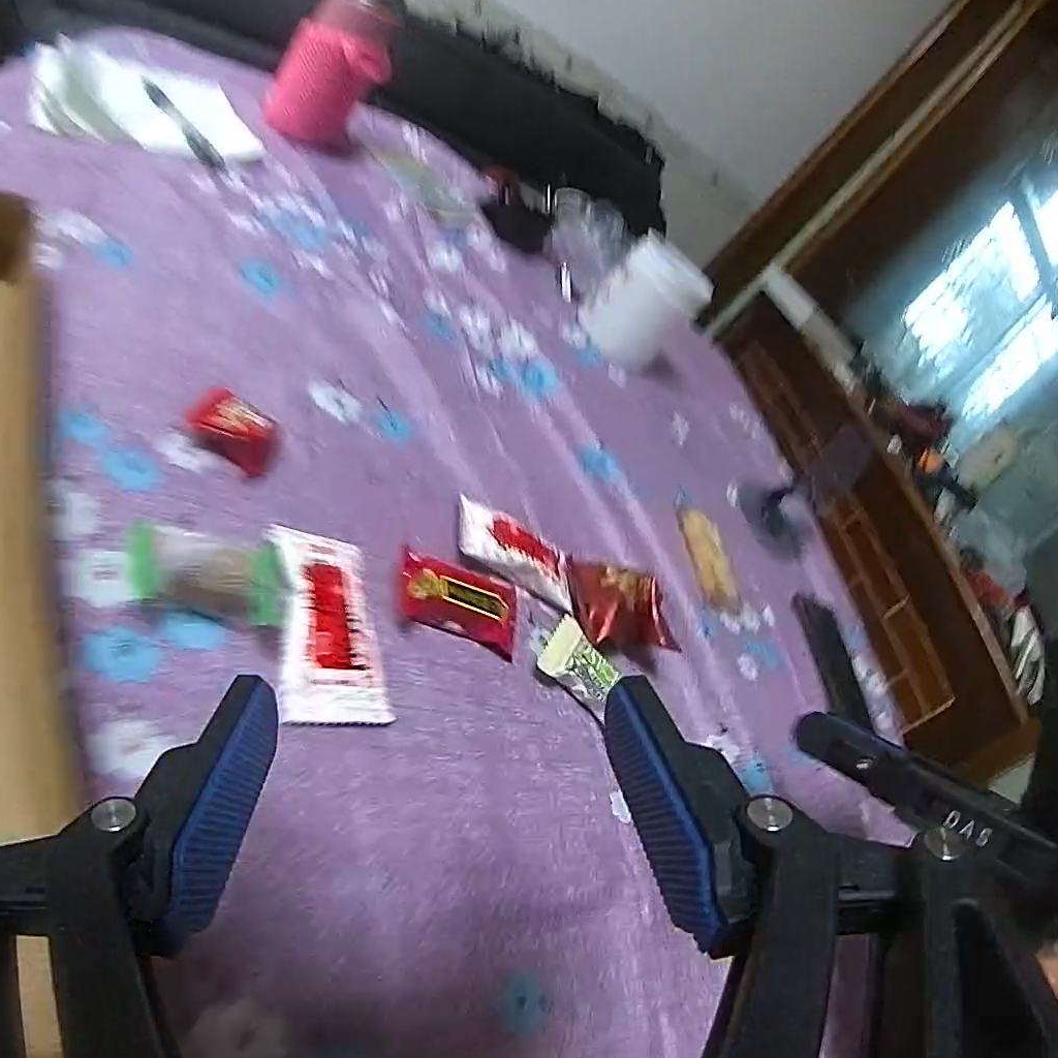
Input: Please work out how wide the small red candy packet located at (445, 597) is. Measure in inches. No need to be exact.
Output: 1 inch.
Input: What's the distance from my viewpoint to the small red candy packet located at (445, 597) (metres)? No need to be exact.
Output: 0.25 metres.
